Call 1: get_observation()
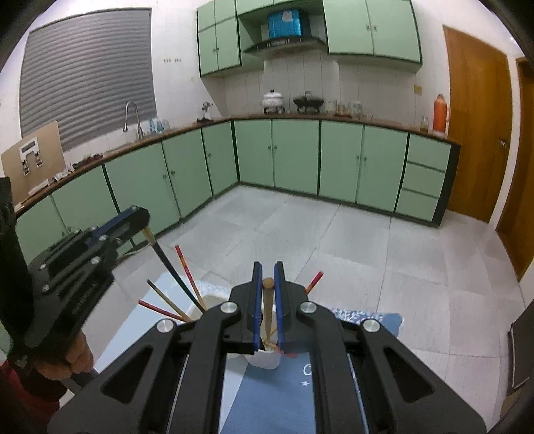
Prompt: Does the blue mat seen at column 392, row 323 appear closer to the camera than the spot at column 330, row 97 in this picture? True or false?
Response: true

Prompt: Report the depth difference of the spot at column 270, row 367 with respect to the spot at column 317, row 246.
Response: -1.073 m

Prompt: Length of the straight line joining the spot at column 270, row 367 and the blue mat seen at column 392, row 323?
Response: 0.292 m

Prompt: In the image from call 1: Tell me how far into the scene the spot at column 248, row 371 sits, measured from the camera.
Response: 0.301 m

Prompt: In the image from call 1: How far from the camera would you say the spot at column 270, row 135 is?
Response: 1.840 m

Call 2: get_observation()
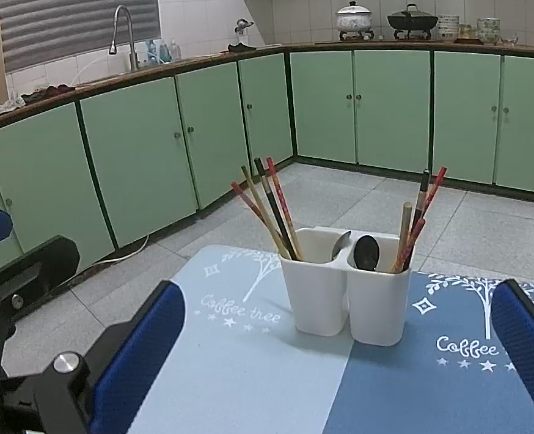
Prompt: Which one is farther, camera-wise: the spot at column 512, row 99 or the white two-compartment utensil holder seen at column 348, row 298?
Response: the spot at column 512, row 99

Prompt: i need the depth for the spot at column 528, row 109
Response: 1.412 m

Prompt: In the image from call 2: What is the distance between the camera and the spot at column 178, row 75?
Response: 1.659 m

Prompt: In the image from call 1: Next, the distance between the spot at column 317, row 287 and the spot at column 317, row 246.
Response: 0.361 m

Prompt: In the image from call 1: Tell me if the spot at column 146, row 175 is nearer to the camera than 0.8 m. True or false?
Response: false

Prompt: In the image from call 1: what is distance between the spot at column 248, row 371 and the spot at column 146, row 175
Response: 1.467 m

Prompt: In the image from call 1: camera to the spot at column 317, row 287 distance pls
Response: 1.073 m

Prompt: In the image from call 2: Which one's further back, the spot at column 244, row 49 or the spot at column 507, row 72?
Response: the spot at column 244, row 49

